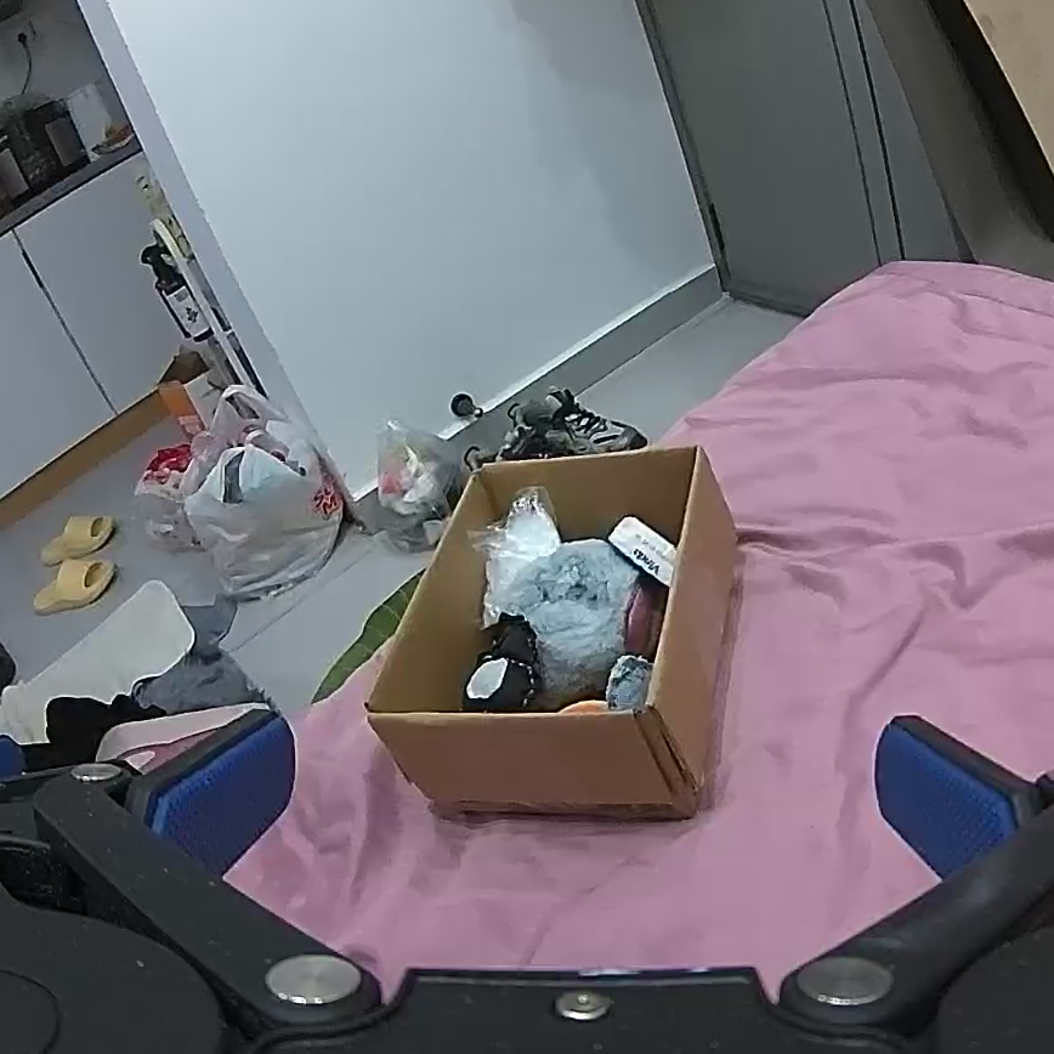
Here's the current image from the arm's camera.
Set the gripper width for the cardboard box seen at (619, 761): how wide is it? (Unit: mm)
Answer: About 185 millimeters
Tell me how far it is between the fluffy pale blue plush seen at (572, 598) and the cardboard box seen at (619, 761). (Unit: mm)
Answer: About 130 millimeters
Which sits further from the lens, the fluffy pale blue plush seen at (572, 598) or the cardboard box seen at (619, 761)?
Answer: The fluffy pale blue plush
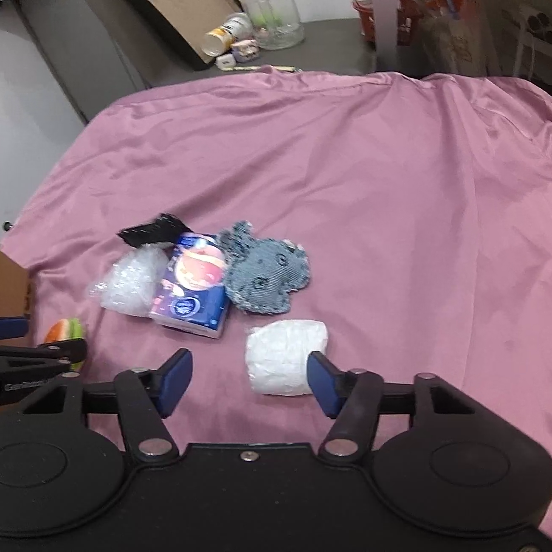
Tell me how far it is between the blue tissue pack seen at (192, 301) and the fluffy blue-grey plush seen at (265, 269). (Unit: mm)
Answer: About 56 millimeters
